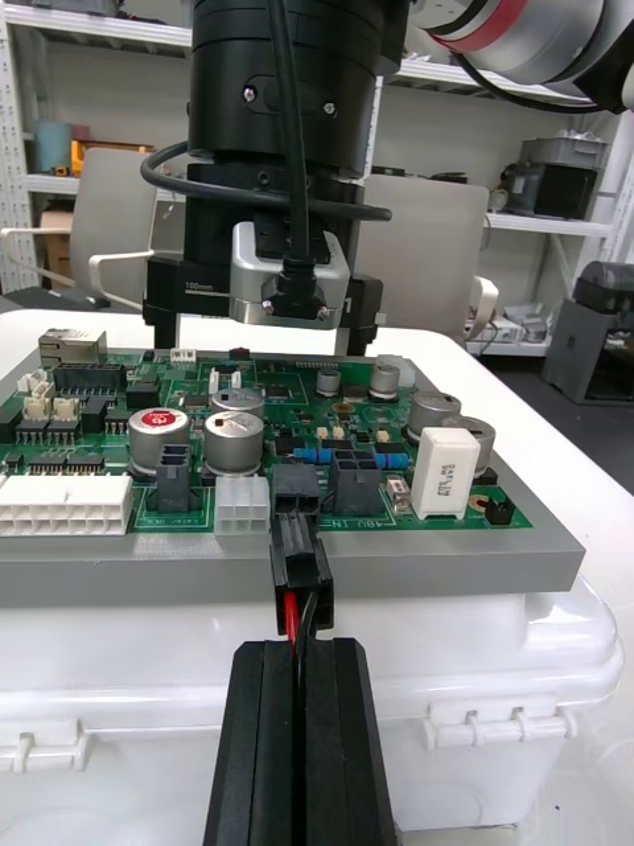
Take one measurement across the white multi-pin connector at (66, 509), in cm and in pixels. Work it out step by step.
Actual span ≈ 1.6 cm
Edge pixels: (66, 476), (66, 536)
Span in the image = 536 - 476 = 60 px
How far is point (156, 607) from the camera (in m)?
0.136
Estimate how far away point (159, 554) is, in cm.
12.5
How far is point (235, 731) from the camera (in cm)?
8.3
